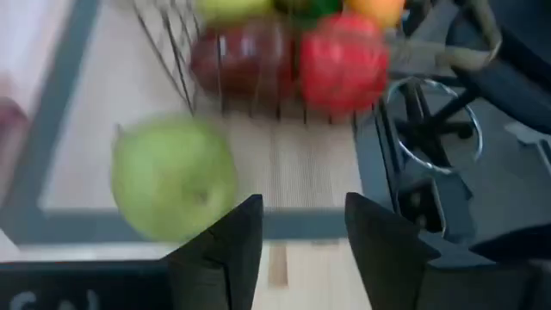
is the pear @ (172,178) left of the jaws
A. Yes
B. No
A.
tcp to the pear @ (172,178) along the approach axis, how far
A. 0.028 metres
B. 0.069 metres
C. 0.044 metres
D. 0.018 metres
C.
